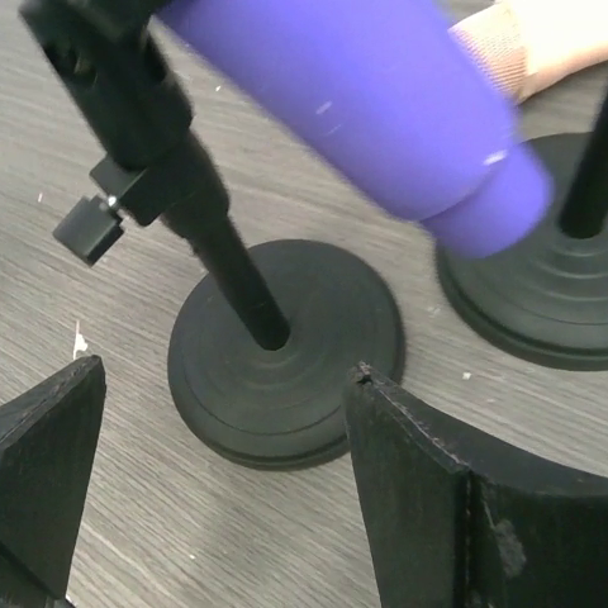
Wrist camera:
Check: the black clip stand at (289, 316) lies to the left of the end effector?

No.

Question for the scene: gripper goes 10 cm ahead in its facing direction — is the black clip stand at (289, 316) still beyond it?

No.

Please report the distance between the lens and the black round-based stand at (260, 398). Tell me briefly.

Depth: 23.9 cm.

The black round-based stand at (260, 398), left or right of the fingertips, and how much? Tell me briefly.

1.5 cm right or so.

